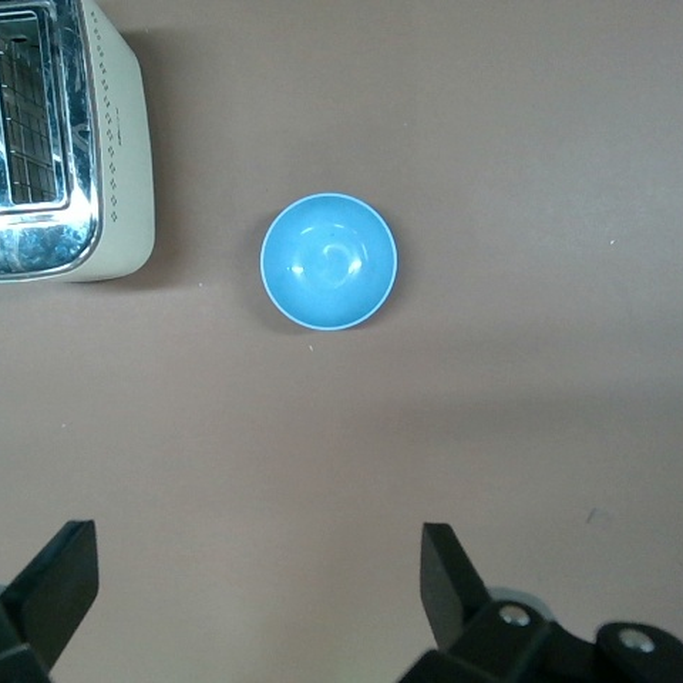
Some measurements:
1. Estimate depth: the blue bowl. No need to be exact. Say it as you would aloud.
Five hundred eighty millimetres
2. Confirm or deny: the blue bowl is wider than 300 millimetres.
No
